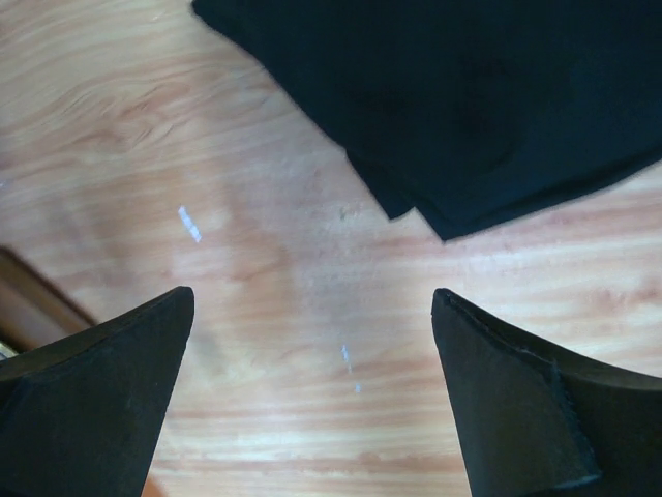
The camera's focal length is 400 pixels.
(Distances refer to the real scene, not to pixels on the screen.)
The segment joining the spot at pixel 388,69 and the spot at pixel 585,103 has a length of 9 cm.
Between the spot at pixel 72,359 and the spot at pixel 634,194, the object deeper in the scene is the spot at pixel 634,194.
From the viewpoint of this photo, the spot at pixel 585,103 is 17 cm away.
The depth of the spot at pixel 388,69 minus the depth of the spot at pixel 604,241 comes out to -4 cm.
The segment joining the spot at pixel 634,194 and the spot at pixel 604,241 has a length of 3 cm.
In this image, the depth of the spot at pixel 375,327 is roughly 28 cm.
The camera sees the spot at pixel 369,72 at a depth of 19 cm.
